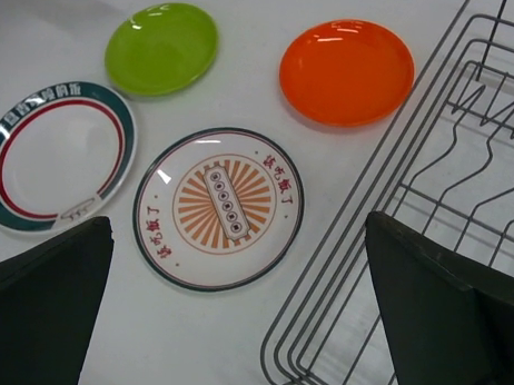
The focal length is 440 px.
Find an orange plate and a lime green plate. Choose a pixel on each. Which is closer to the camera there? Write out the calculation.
Orange plate: at (346, 73), depth ≈ 51.2 cm
Lime green plate: at (164, 47), depth ≈ 57.5 cm
Comparison: 51.2 < 57.5
Closer to the camera: orange plate
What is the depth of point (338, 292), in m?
0.408
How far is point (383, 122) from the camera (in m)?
0.480
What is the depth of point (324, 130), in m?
0.487
